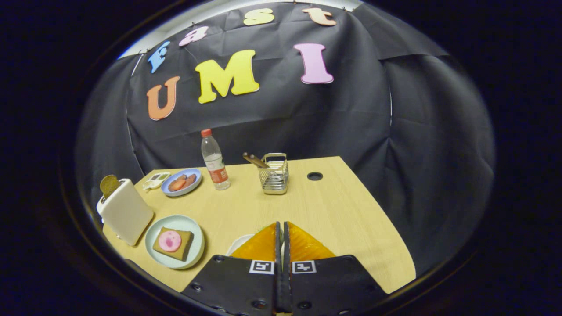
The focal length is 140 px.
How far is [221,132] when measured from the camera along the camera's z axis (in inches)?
27.22

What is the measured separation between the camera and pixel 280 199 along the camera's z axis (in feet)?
1.300

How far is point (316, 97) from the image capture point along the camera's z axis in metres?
0.632

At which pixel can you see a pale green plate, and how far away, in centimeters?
[195, 239], 22.8 centimeters

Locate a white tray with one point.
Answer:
(238, 244)

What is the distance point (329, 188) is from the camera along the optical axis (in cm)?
41.4

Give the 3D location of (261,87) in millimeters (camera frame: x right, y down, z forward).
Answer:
(-121, -419, 608)

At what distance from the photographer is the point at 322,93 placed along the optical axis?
0.621 m

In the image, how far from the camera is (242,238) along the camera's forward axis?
25.2 cm

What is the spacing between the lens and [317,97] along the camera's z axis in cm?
63.3

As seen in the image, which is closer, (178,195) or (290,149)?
(178,195)

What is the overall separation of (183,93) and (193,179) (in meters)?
0.598

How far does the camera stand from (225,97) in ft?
2.047

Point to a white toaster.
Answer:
(126, 215)

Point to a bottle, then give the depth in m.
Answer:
[214,160], 0.411 m

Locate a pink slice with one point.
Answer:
[170, 240]

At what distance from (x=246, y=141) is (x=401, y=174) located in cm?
86.1

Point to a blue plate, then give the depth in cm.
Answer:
(196, 177), 52.7 cm

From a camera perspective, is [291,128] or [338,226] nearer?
[338,226]

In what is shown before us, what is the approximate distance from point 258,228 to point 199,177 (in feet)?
1.239

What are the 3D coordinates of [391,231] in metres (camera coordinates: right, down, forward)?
(0.237, 0.180, 0.202)

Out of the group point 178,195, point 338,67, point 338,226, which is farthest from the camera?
point 338,67

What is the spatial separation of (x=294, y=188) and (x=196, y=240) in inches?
13.19
